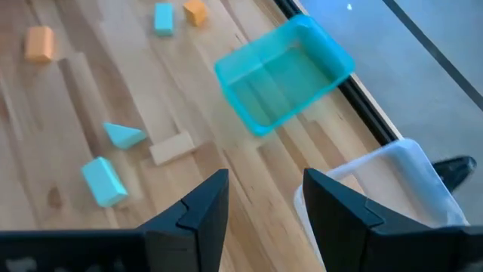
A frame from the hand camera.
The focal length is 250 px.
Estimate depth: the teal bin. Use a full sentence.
The distance from the camera to the teal bin comes out to 17 inches.
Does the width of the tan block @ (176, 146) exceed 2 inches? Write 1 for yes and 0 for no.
0
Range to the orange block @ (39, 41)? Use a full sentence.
The orange block @ (39, 41) lies at roughly 16 inches from the camera.
